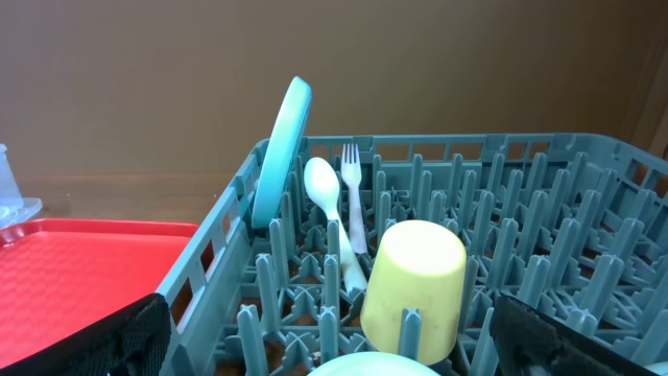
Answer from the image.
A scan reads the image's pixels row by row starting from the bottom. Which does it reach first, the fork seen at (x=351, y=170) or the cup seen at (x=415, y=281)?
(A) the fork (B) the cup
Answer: B
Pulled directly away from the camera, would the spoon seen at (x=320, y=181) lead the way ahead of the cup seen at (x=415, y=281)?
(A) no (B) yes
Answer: B
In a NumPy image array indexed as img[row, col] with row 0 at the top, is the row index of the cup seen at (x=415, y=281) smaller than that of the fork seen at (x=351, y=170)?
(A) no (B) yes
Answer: A
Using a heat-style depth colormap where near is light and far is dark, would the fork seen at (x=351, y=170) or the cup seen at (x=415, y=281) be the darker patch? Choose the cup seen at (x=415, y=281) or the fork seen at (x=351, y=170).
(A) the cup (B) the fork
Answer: B
